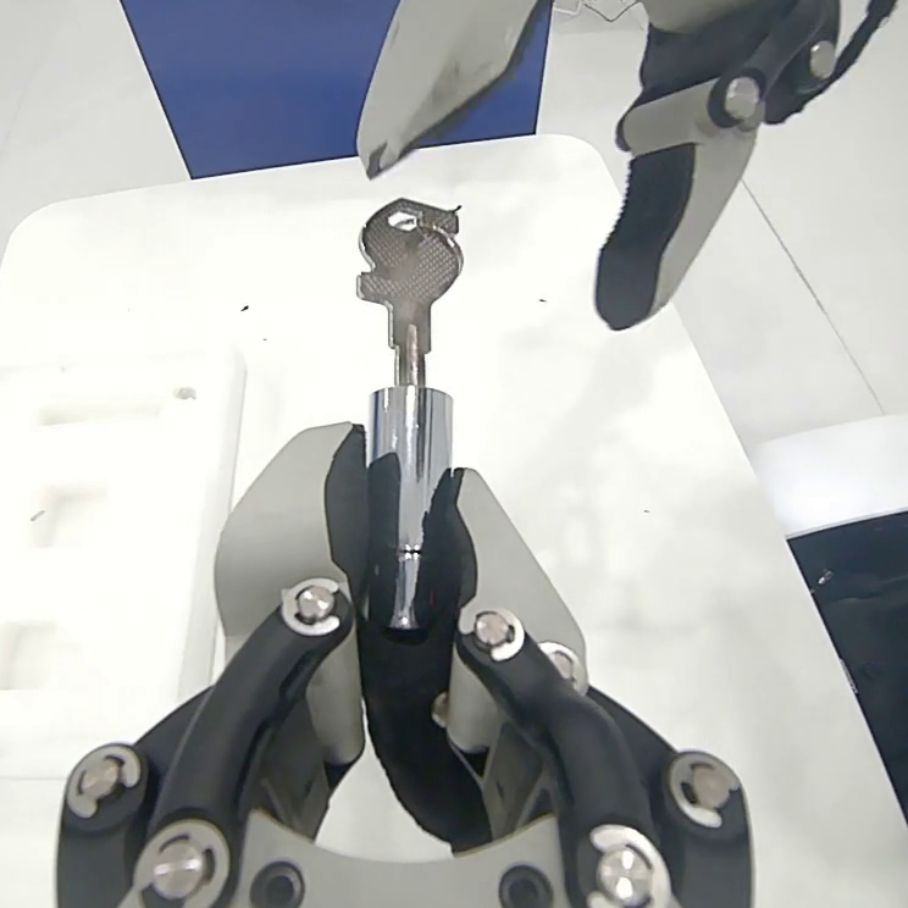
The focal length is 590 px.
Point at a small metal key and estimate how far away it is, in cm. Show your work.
Position in the image: (409, 244)
Edges: (404, 385), (413, 201)
Size in the image = √((413 − 404)² + (385 − 201)²) = 184 px
Actual size ≈ 4.1 cm
Depth = focal length × actual size / size in the image = 590 × 4.1 / 184 = 13.1 cm
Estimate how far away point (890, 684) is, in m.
0.630
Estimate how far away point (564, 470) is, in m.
0.412
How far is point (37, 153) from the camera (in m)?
1.673
